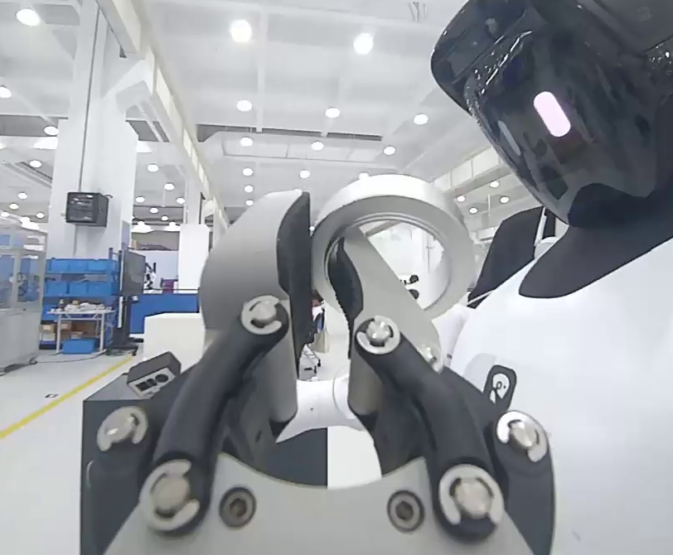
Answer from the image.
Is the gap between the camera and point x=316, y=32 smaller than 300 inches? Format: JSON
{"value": true}
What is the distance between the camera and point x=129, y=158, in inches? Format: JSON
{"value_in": 236.4}
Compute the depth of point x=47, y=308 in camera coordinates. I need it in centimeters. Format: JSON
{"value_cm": 608.6}
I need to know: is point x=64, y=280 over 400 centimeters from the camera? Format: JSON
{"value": true}
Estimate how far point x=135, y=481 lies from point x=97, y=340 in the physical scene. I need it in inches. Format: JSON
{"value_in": 300.2}
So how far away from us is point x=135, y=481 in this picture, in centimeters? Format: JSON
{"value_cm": 7.0}
